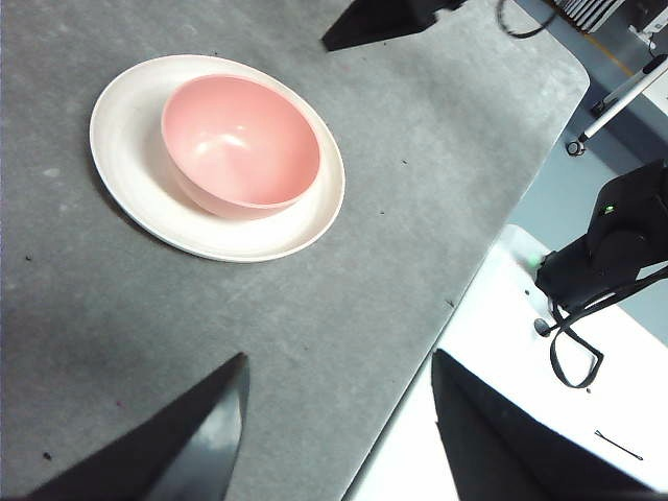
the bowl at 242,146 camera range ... 0.412 meters
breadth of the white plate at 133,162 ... 0.201 meters
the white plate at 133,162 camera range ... 0.361 meters
